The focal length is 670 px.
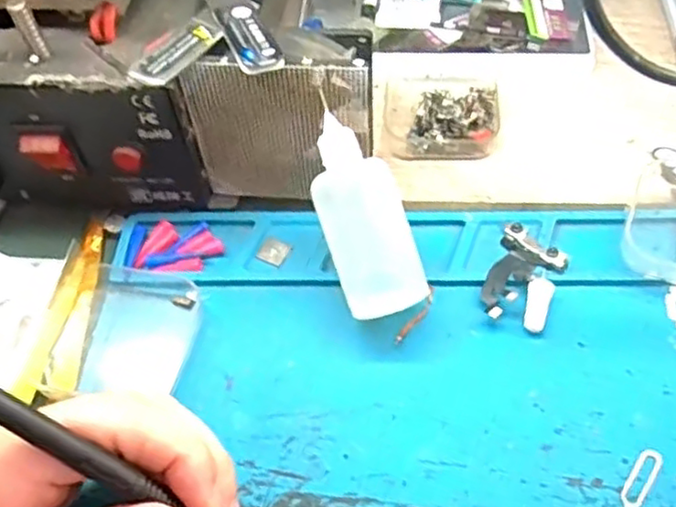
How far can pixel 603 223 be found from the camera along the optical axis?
320mm

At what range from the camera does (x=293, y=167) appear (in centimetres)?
31.9

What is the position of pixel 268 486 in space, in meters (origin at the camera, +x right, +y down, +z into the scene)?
(-0.027, 0.091, 0.264)

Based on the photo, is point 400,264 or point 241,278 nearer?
point 400,264

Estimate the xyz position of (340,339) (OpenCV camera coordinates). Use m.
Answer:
(0.001, 0.038, 0.299)

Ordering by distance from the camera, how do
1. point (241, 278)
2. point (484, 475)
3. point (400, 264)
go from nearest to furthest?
point (484, 475) → point (400, 264) → point (241, 278)

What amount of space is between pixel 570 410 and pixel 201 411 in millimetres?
153

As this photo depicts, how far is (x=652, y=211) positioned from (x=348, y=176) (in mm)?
153

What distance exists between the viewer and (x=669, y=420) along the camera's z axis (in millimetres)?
266

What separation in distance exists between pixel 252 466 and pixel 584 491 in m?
0.129

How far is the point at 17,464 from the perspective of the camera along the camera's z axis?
190 millimetres

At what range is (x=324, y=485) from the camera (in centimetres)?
26.3

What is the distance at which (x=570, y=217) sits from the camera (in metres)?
0.324

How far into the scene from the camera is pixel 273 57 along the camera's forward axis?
10.74 inches

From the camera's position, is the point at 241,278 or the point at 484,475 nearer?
the point at 484,475

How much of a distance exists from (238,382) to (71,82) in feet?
0.468

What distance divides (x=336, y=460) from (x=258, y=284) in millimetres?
92

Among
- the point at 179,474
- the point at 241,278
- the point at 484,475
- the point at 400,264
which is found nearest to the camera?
the point at 179,474

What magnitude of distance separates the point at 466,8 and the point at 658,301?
22.9 cm

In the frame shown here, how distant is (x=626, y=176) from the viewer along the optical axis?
13.61 inches

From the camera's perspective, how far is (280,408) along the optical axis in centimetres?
28.3

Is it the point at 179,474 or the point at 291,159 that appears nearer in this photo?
the point at 179,474

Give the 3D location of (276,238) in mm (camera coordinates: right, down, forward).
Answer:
(-30, -7, 330)
